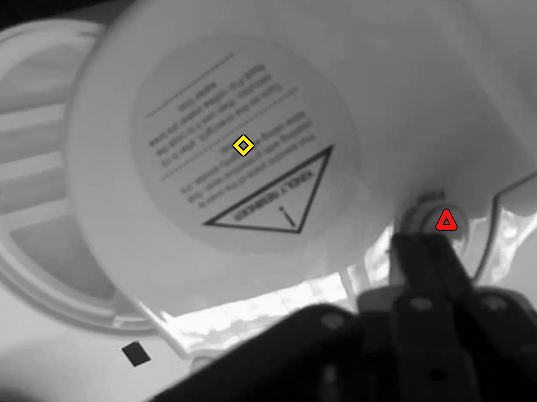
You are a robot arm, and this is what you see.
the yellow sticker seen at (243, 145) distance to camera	18 cm.
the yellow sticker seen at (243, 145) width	6 cm.
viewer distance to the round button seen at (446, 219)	17 cm.
